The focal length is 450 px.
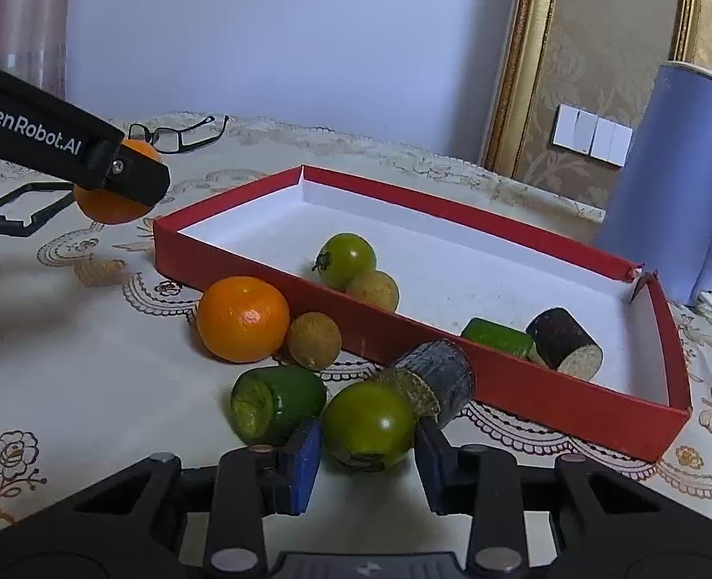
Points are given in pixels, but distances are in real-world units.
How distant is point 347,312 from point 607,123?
85.9 centimetres

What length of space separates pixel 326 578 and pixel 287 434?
102mm

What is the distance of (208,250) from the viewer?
236 millimetres

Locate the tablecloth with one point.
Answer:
[71, 352]

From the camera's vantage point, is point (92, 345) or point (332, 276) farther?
point (332, 276)

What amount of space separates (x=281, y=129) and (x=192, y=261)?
53.4 cm

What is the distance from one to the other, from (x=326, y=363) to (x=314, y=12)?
3.186 feet

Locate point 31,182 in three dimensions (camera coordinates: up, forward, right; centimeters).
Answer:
(12.1, 38.2, -34.9)

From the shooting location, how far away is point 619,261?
1.039ft

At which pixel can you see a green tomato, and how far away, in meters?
(368,426), 0.131 meters

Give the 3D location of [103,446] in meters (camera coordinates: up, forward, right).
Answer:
(-0.059, 0.148, -0.099)

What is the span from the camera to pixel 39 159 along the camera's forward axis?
0.290 feet

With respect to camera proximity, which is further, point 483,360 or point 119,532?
point 483,360

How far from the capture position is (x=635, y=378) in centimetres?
23.2

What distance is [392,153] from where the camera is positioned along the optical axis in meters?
0.651

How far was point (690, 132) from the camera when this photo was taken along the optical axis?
0.309m

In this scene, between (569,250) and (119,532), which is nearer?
(119,532)

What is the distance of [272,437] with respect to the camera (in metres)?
0.151

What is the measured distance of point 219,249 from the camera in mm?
232
